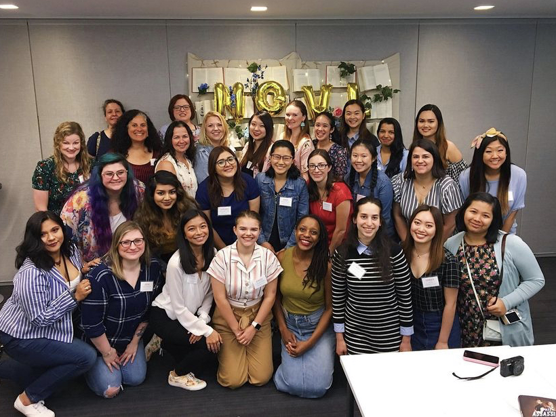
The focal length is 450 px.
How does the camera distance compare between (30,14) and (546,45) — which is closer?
(30,14)

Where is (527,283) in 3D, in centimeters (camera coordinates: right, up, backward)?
(145, -43, -263)

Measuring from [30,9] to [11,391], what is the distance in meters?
3.22

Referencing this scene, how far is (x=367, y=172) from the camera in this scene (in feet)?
11.1

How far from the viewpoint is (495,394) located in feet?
6.02

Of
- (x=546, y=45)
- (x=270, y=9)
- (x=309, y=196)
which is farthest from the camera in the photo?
(x=546, y=45)

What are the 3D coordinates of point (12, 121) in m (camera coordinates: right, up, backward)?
(-2.70, 0.88, -4.60)

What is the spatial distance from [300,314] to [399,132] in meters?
1.76

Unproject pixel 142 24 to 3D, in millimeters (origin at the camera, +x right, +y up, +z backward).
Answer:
(-1360, 1846, -4527)

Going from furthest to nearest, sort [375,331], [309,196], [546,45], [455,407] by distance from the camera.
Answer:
[546,45] → [309,196] → [375,331] → [455,407]

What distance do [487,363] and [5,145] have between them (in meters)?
4.75

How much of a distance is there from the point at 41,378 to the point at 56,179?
4.78 ft

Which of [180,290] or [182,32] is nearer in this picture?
[180,290]

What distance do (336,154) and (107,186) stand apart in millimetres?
1873

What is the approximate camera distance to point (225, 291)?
9.93 feet

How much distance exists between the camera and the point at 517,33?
5.03 m

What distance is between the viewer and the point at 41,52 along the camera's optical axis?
14.8 feet

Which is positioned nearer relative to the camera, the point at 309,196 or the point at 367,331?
the point at 367,331

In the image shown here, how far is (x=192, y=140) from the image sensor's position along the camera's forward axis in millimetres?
3736

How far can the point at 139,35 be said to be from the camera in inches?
180

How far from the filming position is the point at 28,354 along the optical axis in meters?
2.72

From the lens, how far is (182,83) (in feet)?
15.4

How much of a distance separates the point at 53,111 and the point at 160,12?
150 cm
